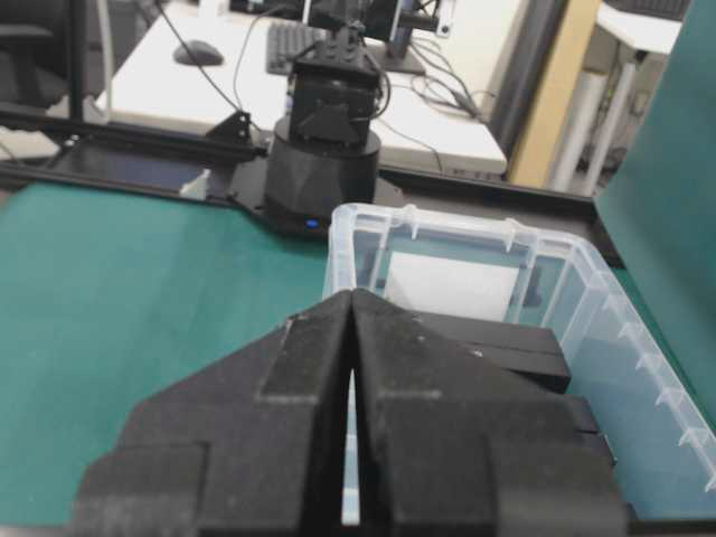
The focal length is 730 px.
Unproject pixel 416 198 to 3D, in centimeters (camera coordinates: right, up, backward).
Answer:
(7.2, 9.2, -82.8)

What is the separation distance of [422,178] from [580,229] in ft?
0.65

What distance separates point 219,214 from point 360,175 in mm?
160

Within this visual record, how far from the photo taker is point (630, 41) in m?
1.86

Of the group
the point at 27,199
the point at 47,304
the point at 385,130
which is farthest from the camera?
the point at 385,130

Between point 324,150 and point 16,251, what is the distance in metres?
0.28

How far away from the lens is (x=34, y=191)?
2.245 ft

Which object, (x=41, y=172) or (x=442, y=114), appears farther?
(x=442, y=114)

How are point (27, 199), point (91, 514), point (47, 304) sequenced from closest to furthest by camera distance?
point (91, 514) → point (47, 304) → point (27, 199)

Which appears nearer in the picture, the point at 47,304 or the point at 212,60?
the point at 47,304

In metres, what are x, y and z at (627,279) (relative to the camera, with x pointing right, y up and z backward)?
(0.299, 0.000, -0.796)

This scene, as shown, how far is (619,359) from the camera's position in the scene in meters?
0.45

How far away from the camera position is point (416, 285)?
1.729 ft

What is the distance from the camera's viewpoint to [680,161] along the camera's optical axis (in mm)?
707

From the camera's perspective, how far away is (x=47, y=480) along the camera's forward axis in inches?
16.86

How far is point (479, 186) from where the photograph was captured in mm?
855

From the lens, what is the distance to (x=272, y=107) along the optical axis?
107.6cm

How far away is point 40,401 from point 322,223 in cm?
31.7

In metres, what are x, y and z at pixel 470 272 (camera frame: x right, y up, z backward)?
(0.083, 0.005, -0.520)

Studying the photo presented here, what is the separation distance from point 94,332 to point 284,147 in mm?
249

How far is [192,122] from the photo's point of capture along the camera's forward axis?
956 millimetres

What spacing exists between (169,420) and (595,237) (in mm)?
833

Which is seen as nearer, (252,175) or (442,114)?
(252,175)
